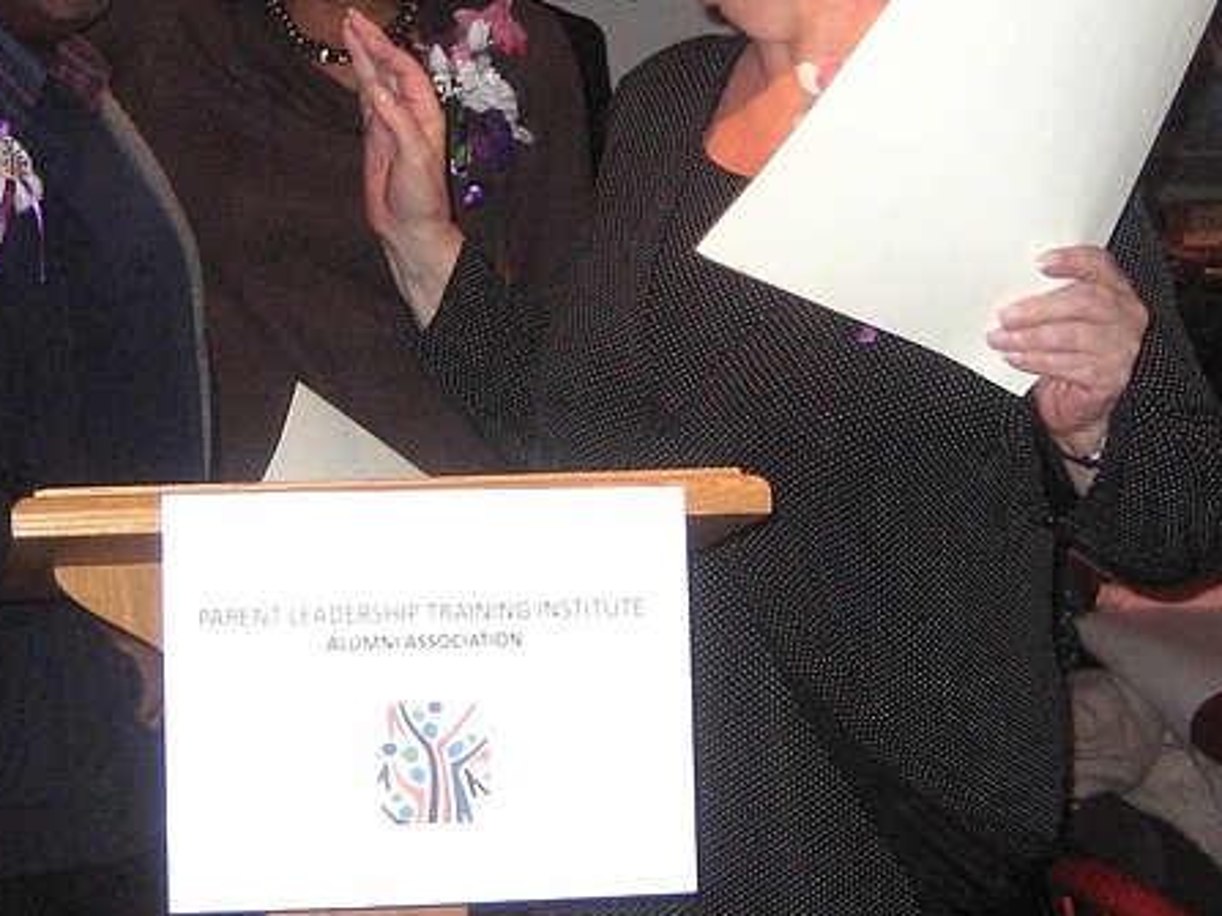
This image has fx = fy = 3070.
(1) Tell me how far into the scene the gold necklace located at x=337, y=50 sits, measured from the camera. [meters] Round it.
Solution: 2.34 m.
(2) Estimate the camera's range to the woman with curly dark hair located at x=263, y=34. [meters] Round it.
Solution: It's roughly 2.34 m from the lens.
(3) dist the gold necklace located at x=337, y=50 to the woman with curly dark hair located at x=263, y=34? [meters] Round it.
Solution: Somewhere around 0.06 m.
